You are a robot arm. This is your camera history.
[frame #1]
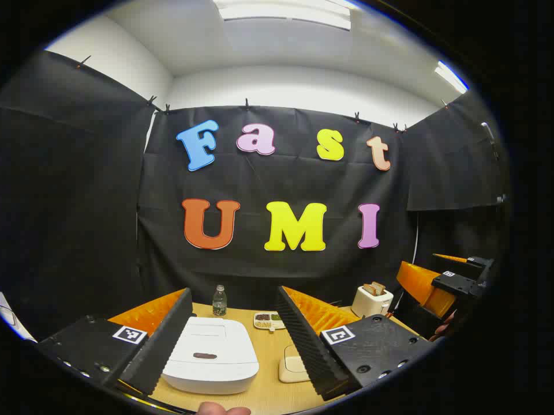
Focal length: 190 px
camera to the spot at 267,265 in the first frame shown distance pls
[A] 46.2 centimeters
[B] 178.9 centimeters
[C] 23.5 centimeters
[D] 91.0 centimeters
D
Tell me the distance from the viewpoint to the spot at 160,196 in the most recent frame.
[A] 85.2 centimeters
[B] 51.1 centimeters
A
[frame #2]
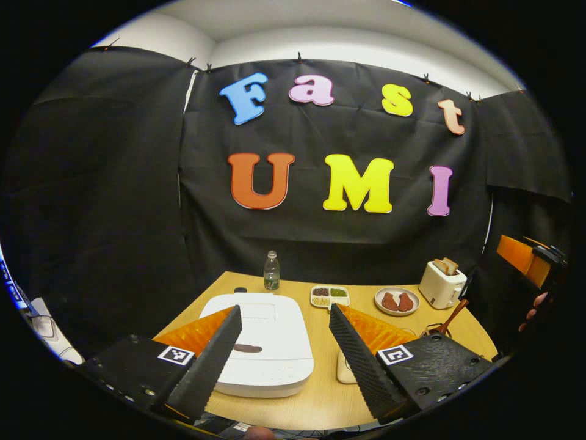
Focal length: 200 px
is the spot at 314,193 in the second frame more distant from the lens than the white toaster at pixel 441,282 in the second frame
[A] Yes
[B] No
A
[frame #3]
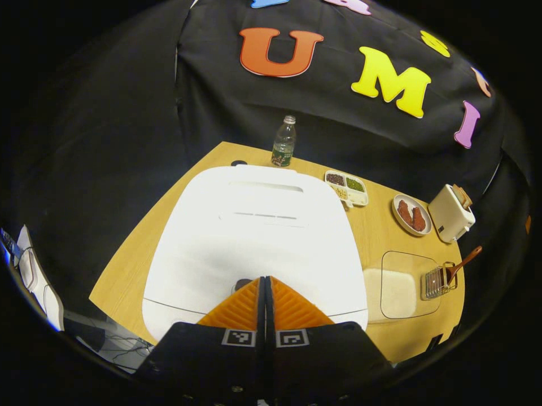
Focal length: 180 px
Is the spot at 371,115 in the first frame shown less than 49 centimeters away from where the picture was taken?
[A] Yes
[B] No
B
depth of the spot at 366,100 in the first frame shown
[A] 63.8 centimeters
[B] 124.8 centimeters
B
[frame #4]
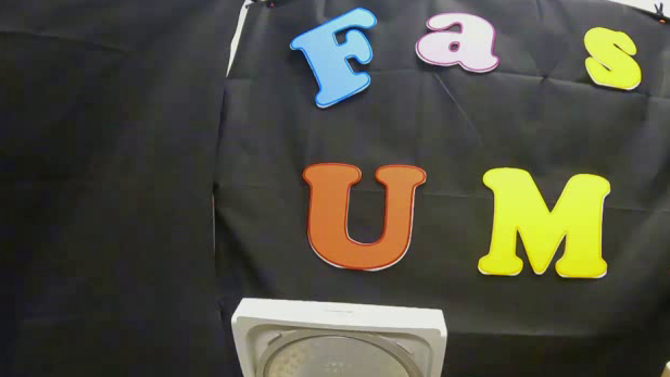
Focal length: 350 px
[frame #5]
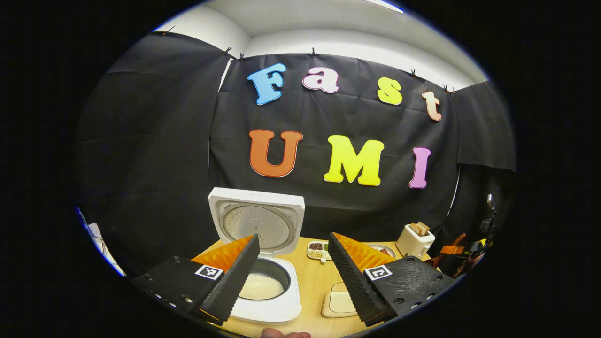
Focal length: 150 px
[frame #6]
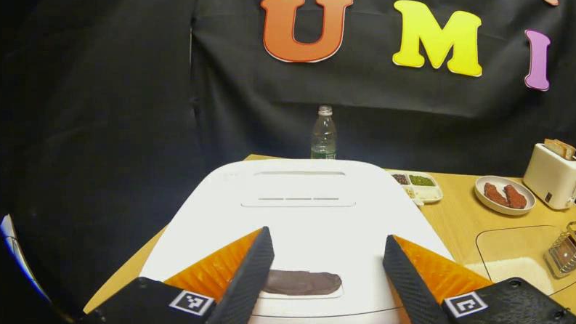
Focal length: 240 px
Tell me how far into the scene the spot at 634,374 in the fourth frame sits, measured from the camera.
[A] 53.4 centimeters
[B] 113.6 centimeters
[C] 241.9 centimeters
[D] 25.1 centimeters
A
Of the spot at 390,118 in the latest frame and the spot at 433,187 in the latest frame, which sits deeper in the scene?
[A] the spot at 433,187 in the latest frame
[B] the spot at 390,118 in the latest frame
B
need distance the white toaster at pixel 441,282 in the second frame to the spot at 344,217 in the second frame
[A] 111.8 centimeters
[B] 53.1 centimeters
B
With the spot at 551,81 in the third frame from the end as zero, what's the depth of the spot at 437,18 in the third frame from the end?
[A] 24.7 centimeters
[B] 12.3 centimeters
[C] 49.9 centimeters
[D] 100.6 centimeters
B
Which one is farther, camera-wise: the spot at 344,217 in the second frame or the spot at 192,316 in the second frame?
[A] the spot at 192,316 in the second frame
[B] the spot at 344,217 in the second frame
B
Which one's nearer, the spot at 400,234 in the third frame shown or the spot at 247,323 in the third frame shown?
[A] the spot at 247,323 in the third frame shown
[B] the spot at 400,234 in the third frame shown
A
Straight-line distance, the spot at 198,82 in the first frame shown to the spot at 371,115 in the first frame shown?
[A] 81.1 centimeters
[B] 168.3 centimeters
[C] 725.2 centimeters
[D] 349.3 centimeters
B
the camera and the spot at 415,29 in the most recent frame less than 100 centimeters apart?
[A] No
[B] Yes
B
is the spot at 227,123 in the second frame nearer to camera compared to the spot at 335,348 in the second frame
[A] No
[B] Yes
A
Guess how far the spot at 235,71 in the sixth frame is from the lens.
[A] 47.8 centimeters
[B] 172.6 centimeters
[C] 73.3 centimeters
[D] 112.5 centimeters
C
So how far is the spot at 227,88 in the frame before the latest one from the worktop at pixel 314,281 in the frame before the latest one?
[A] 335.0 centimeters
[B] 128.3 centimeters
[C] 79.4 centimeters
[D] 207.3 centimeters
B
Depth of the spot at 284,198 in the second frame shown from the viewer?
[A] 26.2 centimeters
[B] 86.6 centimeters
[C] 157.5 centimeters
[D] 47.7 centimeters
B
